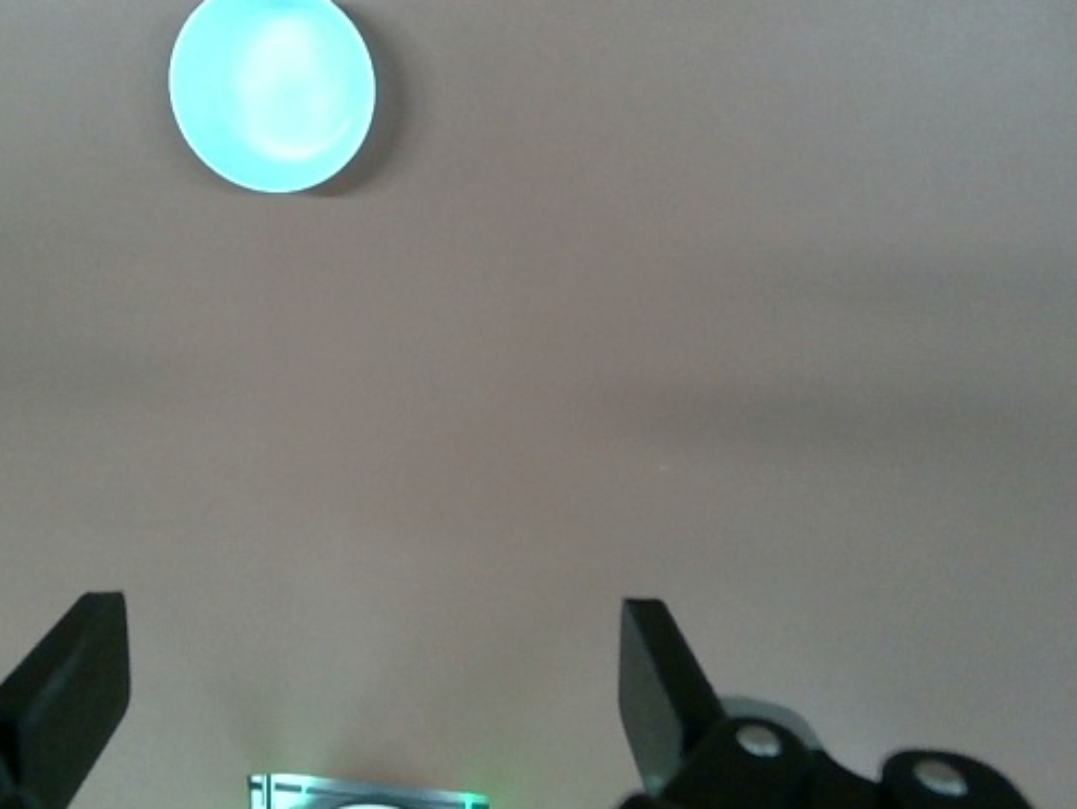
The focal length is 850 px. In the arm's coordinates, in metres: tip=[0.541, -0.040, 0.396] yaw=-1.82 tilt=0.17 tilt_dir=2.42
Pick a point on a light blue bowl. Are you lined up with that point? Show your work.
Light blue bowl: at (269, 60)
Where the gripper would land: (462, 241)
Offset right in the image ≈ -0.118 m
Offset up in the image ≈ 0.113 m
Image right, in the arm's axes = (cos(yaw), sin(yaw)) = (cos(-1.82), sin(-1.82)) = (-0.247, -0.969)
Image up, in the arm's axes = (-sin(yaw), cos(yaw)) = (0.969, -0.247)
Move = offset right * image right + offset up * image up = -0.118 * (-0.247, -0.969) + 0.113 * (0.969, -0.247) = (0.139, 0.086) m
Goal = tip + move = (0.541, -0.040) + (0.139, 0.086) = (0.680, 0.046) m
Length of the move = sqrt(0.139^2 + 0.086^2) = 0.163 m
Lined up (within 0.02 m)? 0.163 >= 0.02, so no
